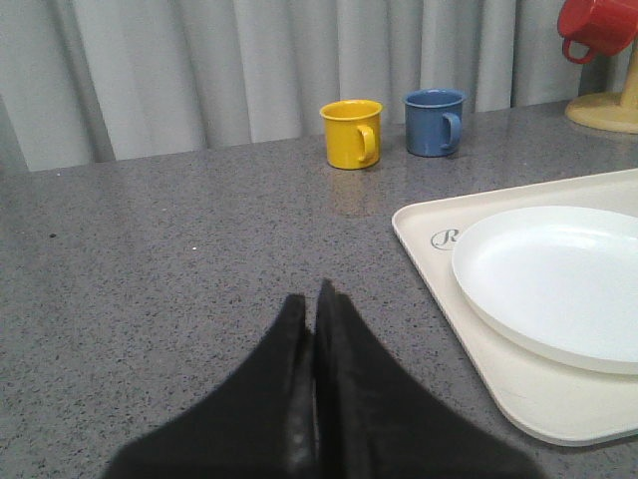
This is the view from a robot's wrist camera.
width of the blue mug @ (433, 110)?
2.8 in
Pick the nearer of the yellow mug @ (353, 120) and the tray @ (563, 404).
the tray
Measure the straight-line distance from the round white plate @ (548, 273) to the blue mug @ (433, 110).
10.6 in
